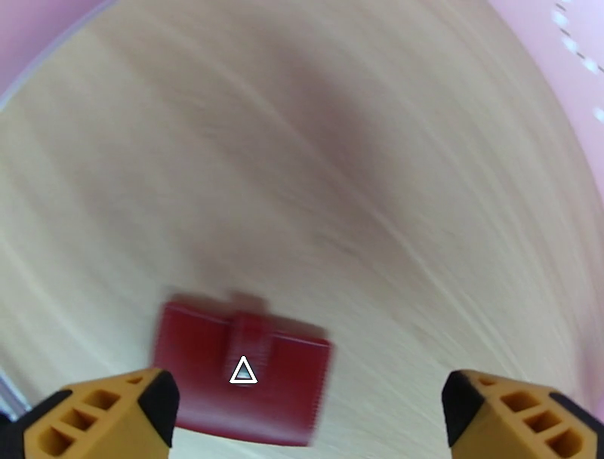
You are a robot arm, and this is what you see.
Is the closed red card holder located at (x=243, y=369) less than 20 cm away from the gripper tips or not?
Yes
